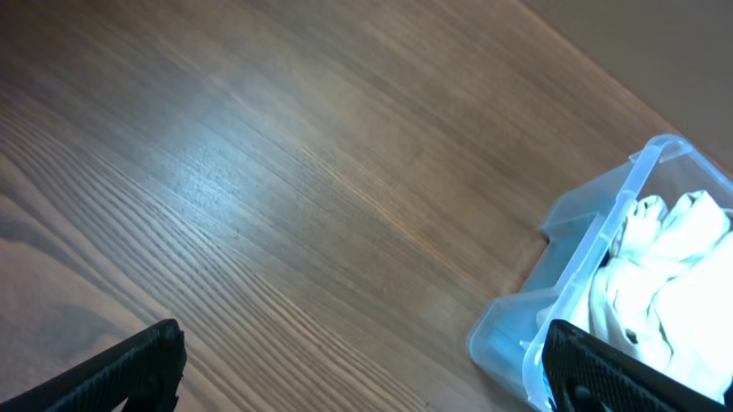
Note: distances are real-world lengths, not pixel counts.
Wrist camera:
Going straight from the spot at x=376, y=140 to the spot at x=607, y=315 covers 11 inches.
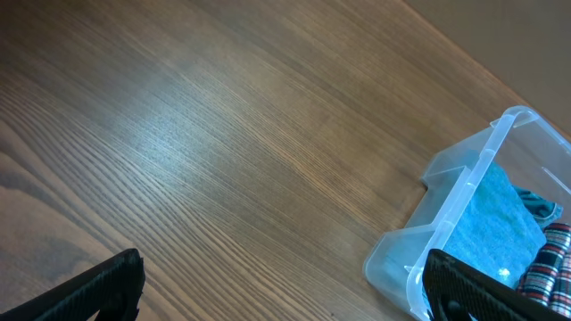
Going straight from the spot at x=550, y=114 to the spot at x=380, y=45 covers 13 inches.
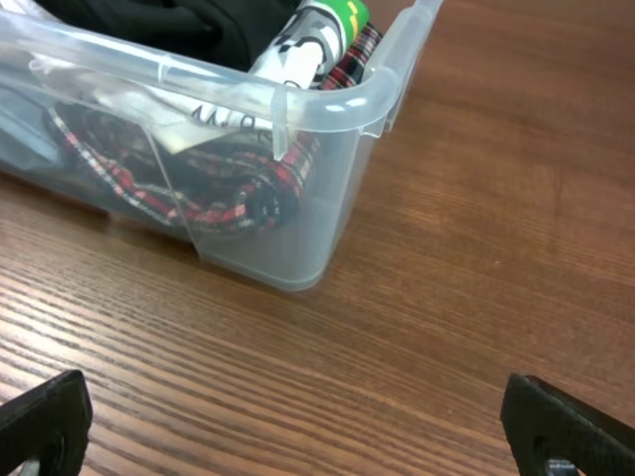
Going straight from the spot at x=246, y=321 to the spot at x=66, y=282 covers 4 inches.
